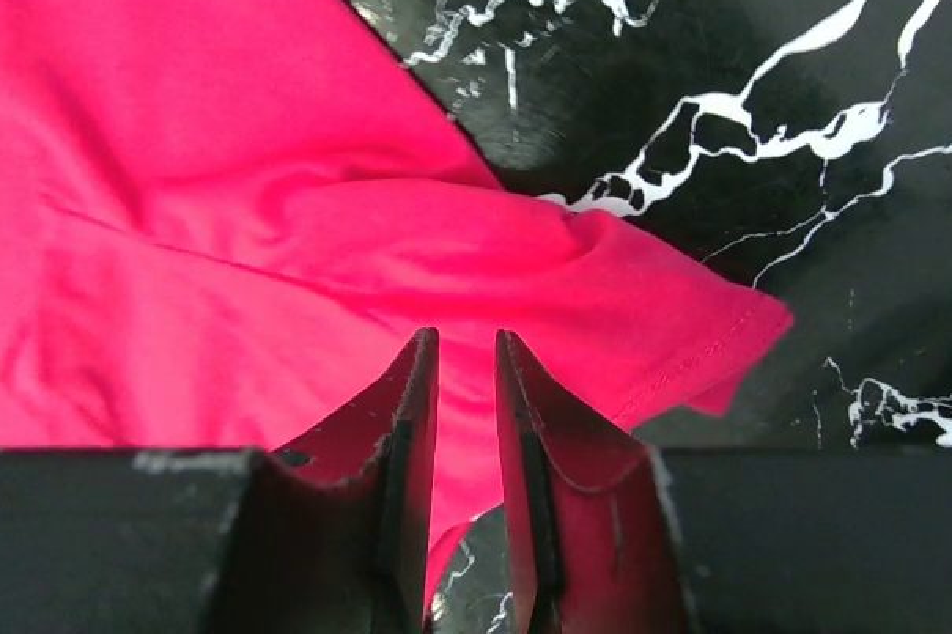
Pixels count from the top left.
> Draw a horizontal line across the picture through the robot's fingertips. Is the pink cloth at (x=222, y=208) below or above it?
Above.
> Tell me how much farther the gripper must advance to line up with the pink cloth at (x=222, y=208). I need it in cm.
6.3 centimeters.
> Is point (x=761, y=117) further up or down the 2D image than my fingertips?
Up.
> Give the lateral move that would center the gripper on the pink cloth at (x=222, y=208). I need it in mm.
Left by 80 millimeters.
